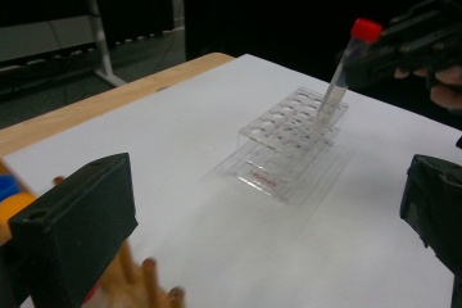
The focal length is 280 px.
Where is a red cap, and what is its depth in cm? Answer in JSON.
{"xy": [366, 28], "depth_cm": 21.7}
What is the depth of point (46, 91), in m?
1.63
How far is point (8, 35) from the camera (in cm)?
134.9
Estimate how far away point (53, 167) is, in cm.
34.7
